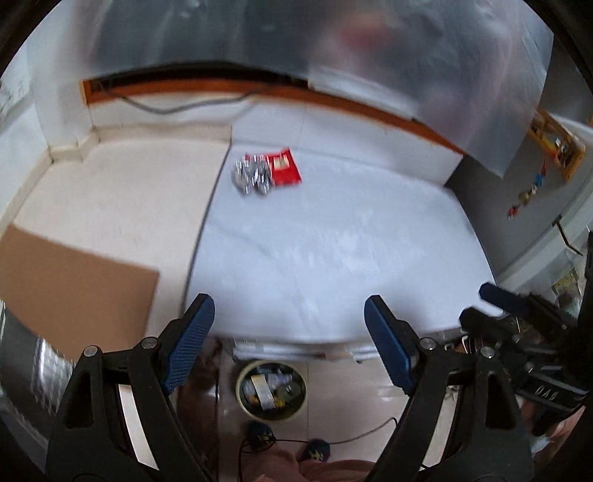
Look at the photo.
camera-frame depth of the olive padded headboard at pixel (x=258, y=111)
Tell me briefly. I don't see an olive padded headboard.
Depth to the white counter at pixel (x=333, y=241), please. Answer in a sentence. The distance between the camera and the white counter at pixel (x=333, y=241) comes out to 37.8 cm.
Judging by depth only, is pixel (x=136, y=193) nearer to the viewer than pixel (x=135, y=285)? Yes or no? No
